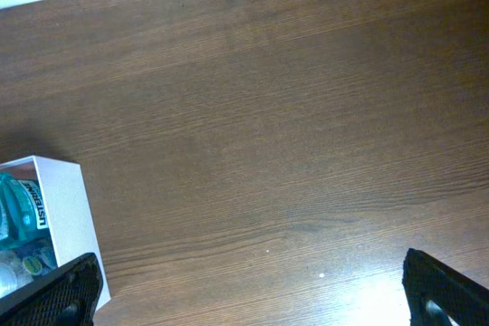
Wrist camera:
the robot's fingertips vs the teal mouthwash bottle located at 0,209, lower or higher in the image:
Lower.
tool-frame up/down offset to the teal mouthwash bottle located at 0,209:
Down: 8.6 cm.
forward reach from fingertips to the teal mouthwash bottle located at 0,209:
16.0 cm.
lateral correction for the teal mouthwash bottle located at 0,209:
Left.
